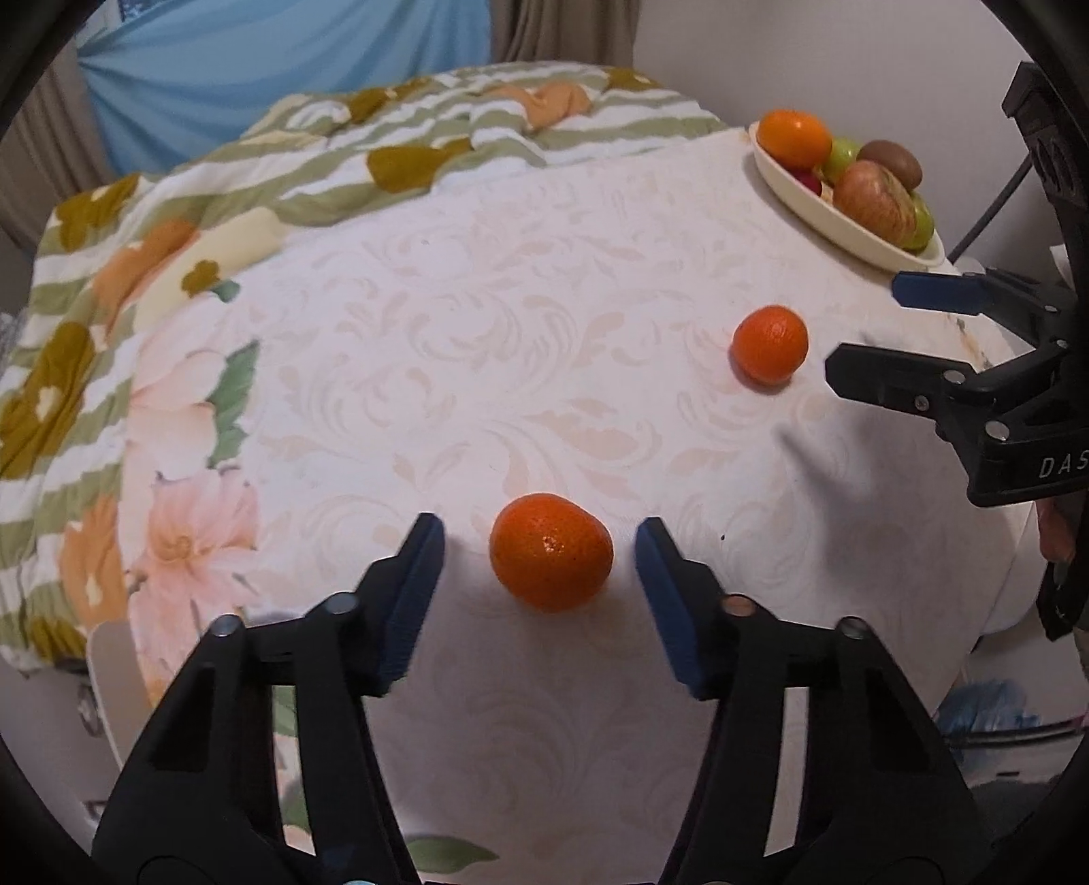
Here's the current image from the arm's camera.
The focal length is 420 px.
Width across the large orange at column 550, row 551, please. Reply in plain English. The span of the large orange at column 550, row 551 from edge to edge is 0.036m.
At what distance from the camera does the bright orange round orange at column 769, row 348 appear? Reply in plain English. The camera's distance to the bright orange round orange at column 769, row 348 comes out to 0.154m.
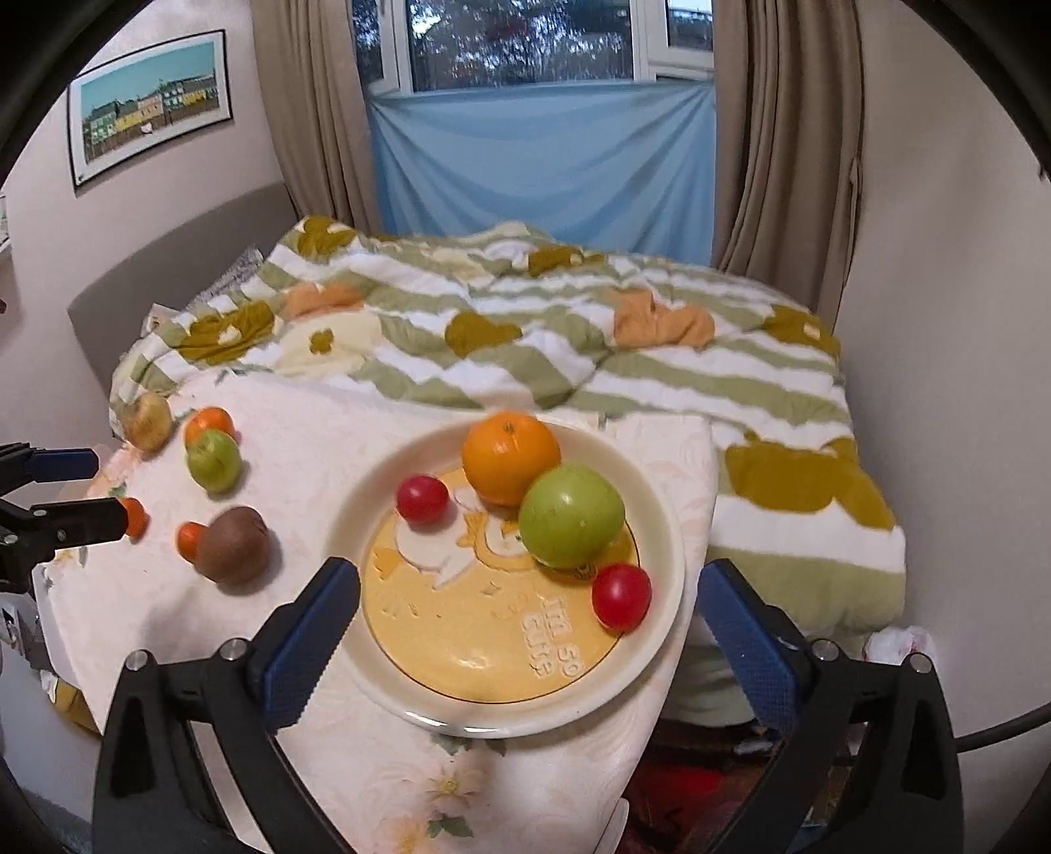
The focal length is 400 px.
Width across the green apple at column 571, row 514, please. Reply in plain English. The span of the green apple at column 571, row 514 from edge to edge is 0.054m.
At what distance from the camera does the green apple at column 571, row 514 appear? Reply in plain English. The camera's distance to the green apple at column 571, row 514 comes out to 0.194m.
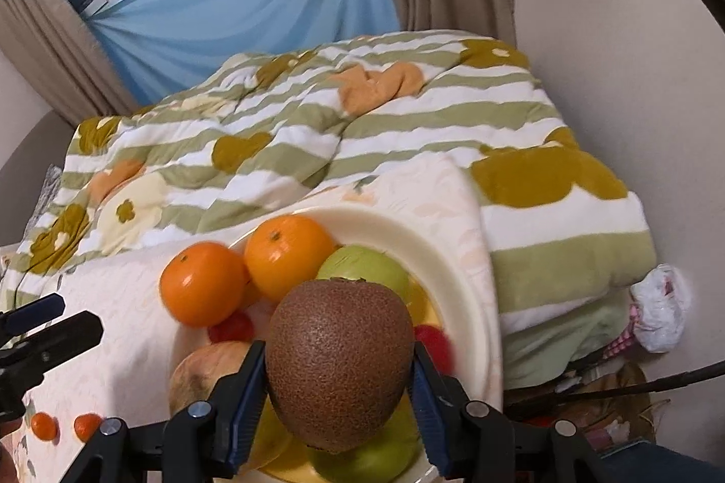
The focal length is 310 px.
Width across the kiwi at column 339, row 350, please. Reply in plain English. The span of the kiwi at column 339, row 350 from edge to edge is 0.048m.
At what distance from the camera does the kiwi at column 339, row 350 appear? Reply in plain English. The camera's distance to the kiwi at column 339, row 350 comes out to 0.090m.
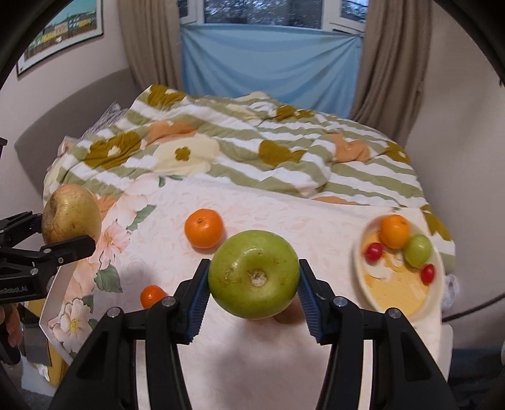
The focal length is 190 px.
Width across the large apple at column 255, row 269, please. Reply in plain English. The span of the large apple at column 255, row 269 from edge to edge is 0.046m.
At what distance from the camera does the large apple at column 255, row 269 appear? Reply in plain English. The camera's distance to the large apple at column 255, row 269 comes out to 0.090m.
